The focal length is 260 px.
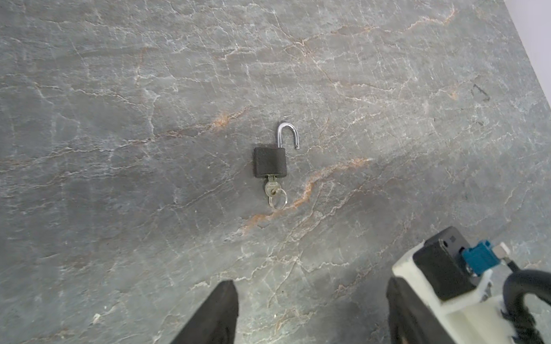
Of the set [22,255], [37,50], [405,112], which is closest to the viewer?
[22,255]

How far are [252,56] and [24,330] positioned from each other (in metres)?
0.283

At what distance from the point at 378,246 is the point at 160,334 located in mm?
217

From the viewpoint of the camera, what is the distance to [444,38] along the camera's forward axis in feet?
1.431

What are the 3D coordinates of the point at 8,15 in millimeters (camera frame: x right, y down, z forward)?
(-230, -130, 250)

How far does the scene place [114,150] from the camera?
24.7 centimetres

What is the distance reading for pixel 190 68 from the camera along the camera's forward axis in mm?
284

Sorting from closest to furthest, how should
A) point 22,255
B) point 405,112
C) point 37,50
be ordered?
1. point 22,255
2. point 37,50
3. point 405,112

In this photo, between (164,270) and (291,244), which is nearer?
(164,270)

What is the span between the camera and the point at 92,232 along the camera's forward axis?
0.756 feet

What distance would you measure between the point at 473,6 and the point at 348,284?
24.12 inches

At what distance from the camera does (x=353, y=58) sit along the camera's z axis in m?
0.356

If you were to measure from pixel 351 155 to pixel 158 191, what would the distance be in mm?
207

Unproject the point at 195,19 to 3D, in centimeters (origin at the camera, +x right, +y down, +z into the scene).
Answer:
(-8.9, -16.3, 29.9)

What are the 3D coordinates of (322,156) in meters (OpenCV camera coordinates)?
(0.057, -0.018, 0.304)

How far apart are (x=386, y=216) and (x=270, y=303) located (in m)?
0.160

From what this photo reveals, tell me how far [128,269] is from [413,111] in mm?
376

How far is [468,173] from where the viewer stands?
0.367 meters

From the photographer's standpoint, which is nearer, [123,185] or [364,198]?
[123,185]

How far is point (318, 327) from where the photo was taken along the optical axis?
0.259 metres

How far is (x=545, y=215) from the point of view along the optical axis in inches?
15.63

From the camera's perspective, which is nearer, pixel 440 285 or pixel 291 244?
pixel 440 285

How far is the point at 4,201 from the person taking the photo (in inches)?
8.71
